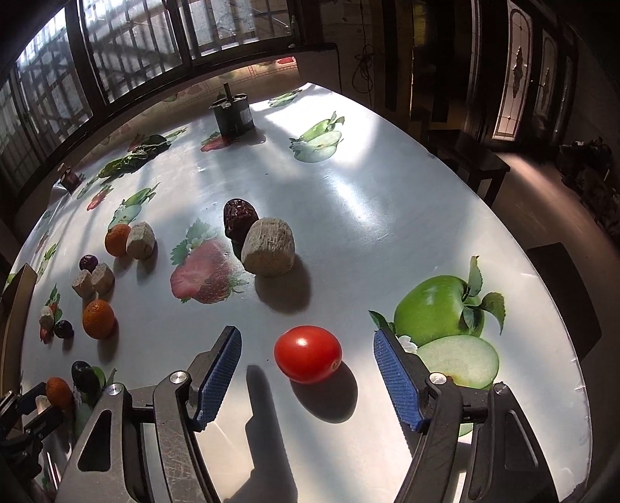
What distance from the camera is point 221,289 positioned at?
6.15 inches

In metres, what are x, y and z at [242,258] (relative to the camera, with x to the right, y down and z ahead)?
(-0.039, -0.006, 0.142)

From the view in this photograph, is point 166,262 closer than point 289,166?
Yes

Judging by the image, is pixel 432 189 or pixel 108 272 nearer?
pixel 432 189

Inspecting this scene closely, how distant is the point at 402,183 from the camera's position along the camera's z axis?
16.1 centimetres

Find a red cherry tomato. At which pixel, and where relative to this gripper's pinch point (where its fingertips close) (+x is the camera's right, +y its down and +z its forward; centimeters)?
(308, 359), offset (0.0, 0.4, -3.1)

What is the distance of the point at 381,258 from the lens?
0.149 metres

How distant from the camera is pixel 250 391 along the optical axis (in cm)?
11.4

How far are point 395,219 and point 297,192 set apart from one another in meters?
0.093

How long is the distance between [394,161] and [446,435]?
0.185m

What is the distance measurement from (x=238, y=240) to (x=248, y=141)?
207 mm

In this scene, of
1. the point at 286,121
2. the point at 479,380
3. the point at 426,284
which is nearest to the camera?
the point at 479,380

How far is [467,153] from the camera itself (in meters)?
0.772

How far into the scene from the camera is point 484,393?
0.059 m

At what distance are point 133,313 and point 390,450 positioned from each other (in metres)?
0.200

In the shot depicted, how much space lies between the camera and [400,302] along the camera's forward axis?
0.425 ft

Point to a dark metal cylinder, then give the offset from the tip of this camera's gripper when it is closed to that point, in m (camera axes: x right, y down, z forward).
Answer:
[231, 112], offset (-0.112, -0.268, 0.160)

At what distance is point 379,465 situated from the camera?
8.2 centimetres

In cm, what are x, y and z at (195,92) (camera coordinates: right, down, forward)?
(-28.3, -44.9, 43.8)
